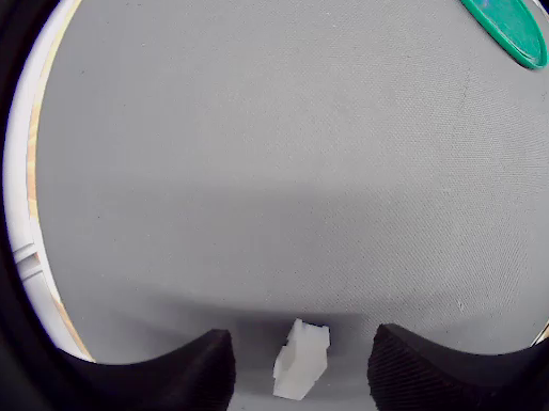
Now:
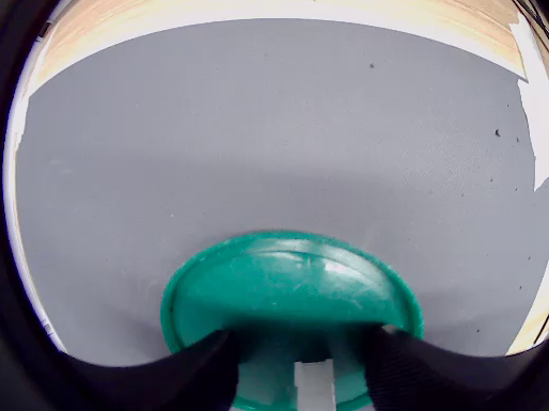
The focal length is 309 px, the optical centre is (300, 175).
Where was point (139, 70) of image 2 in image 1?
out of view
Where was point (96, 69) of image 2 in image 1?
out of view
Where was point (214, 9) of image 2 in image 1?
out of view
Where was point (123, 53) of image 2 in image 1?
out of view
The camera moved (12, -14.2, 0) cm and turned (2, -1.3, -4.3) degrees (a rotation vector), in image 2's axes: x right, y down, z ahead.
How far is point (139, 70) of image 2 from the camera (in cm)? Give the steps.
Same point in image 1: out of view, so can't triangulate
Depth ≈ 8.4 cm
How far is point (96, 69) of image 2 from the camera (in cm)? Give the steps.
Same point in image 1: out of view, so can't triangulate
Depth ≈ 8.5 cm
